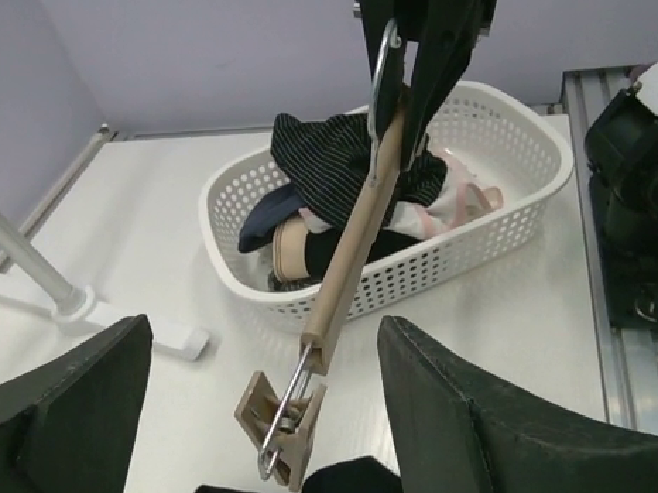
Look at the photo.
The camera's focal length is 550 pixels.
Answer this for the image: pixel (x=112, y=223) closer to the camera than the perforated white basket @ (x=492, y=249)? No
distance from camera to pixel (x=544, y=6) (m)? Round it. 0.71 m
Is it pixel (x=64, y=413) or pixel (x=233, y=407) that's farther from the camera? Pixel (x=233, y=407)
If I'm looking through this camera, how far away is pixel (x=99, y=180) (m)? Round it. 0.83 m
Please determine how far apart the perforated white basket @ (x=492, y=249) and pixel (x=544, y=6) are. In m, please. Round it. 0.36 m
i need the depth for pixel (x=398, y=249)
In m, please. Round it. 0.50 m
Can you tell how far pixel (x=30, y=411) is from the camera (m)? Round it. 0.08 m
